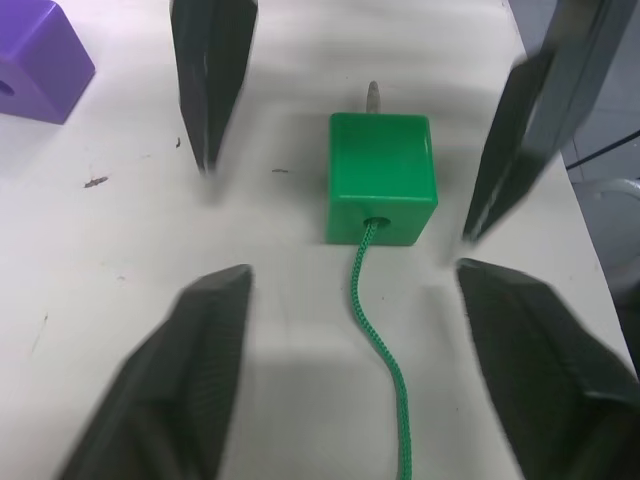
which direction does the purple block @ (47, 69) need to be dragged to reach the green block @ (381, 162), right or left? right
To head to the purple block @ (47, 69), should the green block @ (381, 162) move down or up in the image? up
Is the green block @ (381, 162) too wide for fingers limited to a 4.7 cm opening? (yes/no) No.
